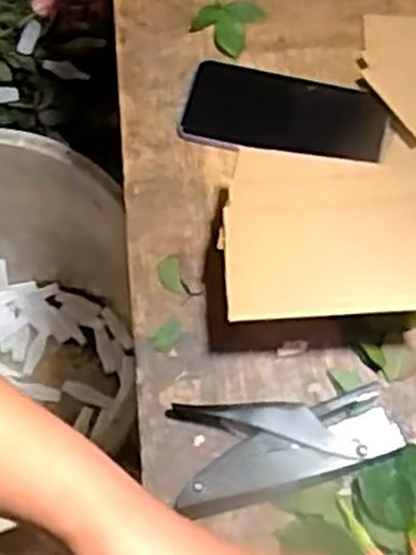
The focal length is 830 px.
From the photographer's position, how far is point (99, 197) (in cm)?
115.9

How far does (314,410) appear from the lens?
556mm

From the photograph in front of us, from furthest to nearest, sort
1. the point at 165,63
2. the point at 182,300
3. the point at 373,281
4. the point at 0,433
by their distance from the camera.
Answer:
the point at 165,63 > the point at 182,300 > the point at 373,281 > the point at 0,433

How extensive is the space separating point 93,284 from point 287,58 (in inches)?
31.17

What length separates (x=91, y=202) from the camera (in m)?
1.19

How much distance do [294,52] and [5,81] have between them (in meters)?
0.83

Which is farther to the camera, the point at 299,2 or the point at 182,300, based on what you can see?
the point at 299,2

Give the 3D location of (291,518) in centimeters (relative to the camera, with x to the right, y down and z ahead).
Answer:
(5.5, 15.6, 53.9)

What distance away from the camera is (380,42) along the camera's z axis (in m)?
0.67

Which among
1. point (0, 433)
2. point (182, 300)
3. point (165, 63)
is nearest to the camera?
point (0, 433)

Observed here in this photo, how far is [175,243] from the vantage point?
618mm

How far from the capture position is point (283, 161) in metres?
0.56

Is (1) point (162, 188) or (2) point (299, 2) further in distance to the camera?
(2) point (299, 2)

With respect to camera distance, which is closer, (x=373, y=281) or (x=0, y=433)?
(x=0, y=433)

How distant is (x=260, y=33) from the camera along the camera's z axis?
0.68 metres

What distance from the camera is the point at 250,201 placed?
1.827 feet

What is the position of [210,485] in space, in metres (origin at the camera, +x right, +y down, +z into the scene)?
(0.002, 0.134, 0.538)

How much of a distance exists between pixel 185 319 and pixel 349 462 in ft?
0.50

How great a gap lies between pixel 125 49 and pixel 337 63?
0.17 m

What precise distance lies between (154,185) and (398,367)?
0.747 ft

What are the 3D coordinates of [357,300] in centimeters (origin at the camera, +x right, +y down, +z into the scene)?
(9.5, 1.5, 52.3)

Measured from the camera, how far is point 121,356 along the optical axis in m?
1.36

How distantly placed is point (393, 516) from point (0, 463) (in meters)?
0.28
